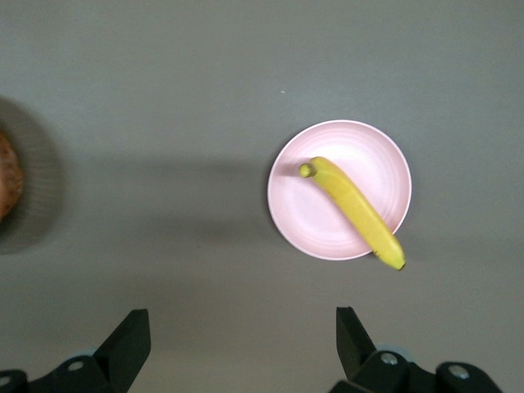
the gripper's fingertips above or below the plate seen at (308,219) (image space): below
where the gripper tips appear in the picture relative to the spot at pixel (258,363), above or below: above
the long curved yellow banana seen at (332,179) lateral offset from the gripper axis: 10.2 cm to the right
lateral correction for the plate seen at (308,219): right
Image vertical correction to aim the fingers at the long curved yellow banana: up
